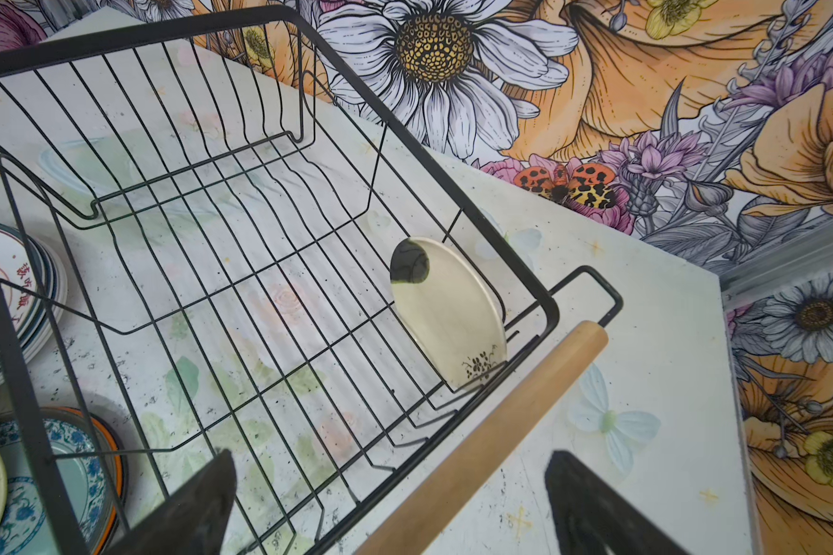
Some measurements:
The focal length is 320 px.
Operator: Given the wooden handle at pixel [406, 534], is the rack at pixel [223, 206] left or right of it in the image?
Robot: left
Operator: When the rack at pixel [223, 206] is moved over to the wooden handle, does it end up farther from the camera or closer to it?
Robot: closer
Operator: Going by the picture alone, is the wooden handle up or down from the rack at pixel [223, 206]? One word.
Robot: down
